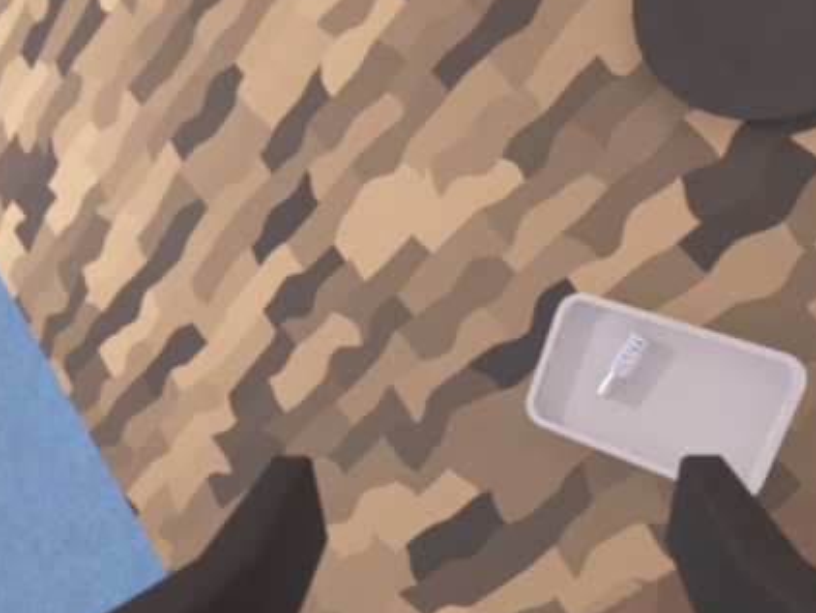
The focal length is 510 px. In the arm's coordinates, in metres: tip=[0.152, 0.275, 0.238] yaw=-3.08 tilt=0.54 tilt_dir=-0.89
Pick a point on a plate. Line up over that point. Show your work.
Plate: pixel (787, 6)
Going straight down, the gripper lands at: (625, 394)
Error right in the image ~ 0.101 m
Error up in the image ~ 0.254 m
Image right, in the arm's axes = (cos(yaw), sin(yaw)) = (cos(-3.08), sin(-3.08)) = (-0.998, -0.062)
Image up, in the arm's axes = (-sin(yaw), cos(yaw)) = (0.062, -0.998)
Move = error right * image right + error up * image up = 0.101 * (-0.998, -0.062) + 0.254 * (0.062, -0.998) = (-0.085, -0.260) m
New position = tip + move = (0.152, 0.275) + (-0.085, -0.260) = (0.067, 0.015) m
Distance to move = sqrt((-0.085)**2 + (-0.260)**2) = 0.274 m
Lined up already (within 0.02 m)? 0.274 >= 0.02, so no
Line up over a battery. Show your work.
Battery: pixel (623, 366)
Going straight down, the gripper lands at: (625, 394)
Error right in the image ~ 0.000 m
Error up in the image ~ 0.022 m
Image right, in the arm's axes = (cos(yaw), sin(yaw)) = (cos(-3.08), sin(-3.08)) = (-0.998, -0.062)
Image up, in the arm's axes = (-sin(yaw), cos(yaw)) = (0.062, -0.998)
Move = error right * image right + error up * image up = 0.000 * (-0.998, -0.062) + 0.022 * (0.062, -0.998) = (0.001, -0.022) m
New position = tip + move = (0.152, 0.275) + (0.001, -0.022) = (0.153, 0.253) m
Distance to move = sqrt(0.001**2 + (-0.022)**2) = 0.022 m
Lined up already (within 0.02 m)? 0.022 >= 0.02, so no
